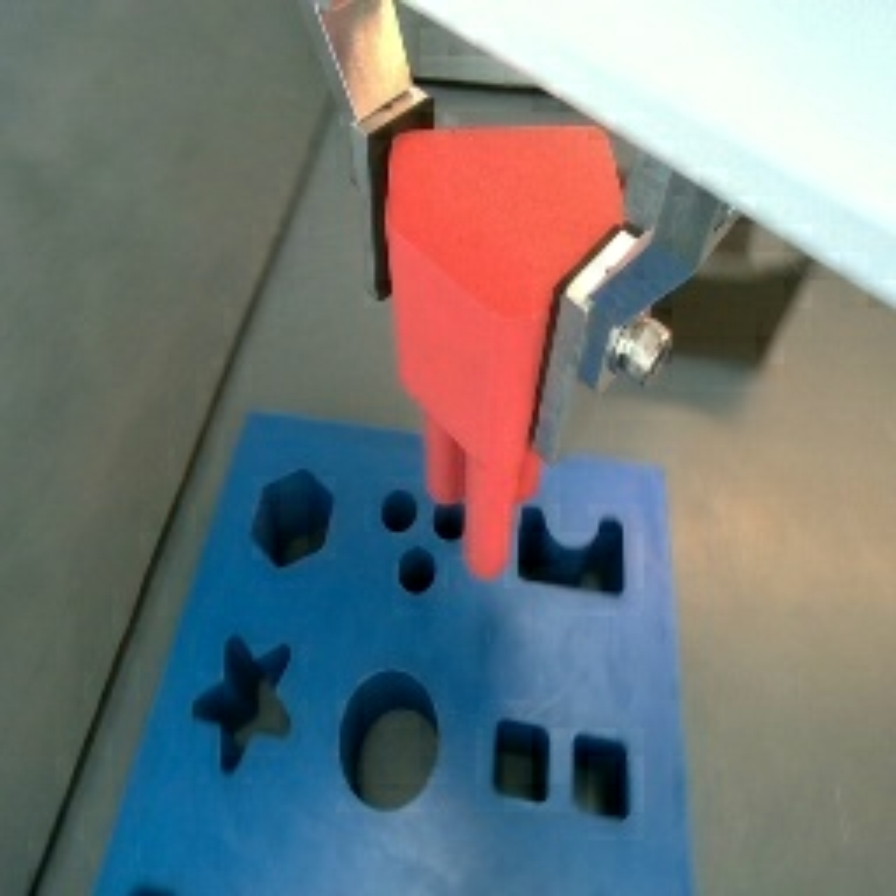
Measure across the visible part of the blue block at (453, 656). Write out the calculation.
Real span ≈ 23.2 cm
Opposite edges: (173, 656), (677, 656)
Span in the image = 677 - 173 = 504 px
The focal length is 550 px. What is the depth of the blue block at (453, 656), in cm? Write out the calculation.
Depth = focal length · real span / span in the image = 550 · 23.2 / 504 = 25.3 cm
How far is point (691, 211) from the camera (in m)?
0.092
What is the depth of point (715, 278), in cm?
34.3
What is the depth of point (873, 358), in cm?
37.8
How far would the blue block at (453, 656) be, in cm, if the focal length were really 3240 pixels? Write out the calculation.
Depth = focal length · real span / span in the image = 3240 · 23.2 / 504 = 149.1 cm
